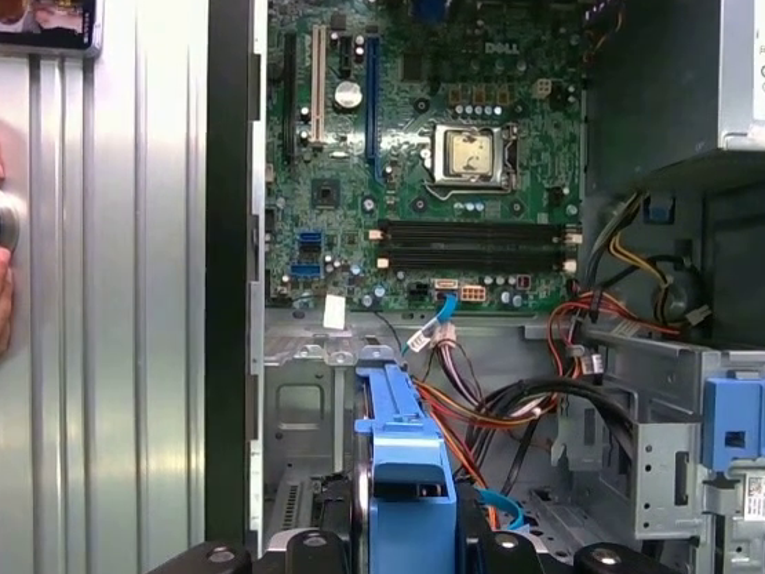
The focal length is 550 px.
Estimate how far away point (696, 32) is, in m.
0.298
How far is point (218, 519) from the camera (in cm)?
25.7
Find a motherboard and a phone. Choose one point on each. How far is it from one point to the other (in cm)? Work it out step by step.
Motherboard: at (423, 170), depth ≈ 41.7 cm
Phone: at (15, 3), depth ≈ 40.1 cm
Difference in the image plane ≈ 32.9 cm
Depth difference = 41.7 - 40.1 = 1.6 cm
Total distance = √(difference in the image plane² + depth difference²) = √(32.9² + 1.6²) = 32.9 cm
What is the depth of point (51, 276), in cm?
42.1
